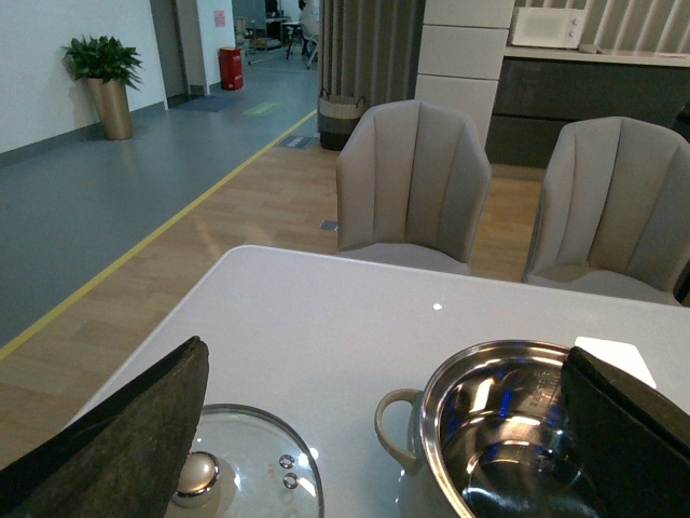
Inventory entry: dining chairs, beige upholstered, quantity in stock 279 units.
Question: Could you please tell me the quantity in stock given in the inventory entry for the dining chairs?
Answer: 279 units

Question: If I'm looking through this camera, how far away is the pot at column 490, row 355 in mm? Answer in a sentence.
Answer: I'd estimate 419 millimetres.

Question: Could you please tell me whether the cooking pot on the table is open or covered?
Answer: The cooking pot is open.

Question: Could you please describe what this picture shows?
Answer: A white table holds a shiny metal pot and a glass lid, with two upholstered chairs behind it, a potted plant in the background, and dark gripper fingers at the lower edges.

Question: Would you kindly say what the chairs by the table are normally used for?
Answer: They are normally used for sitting on.

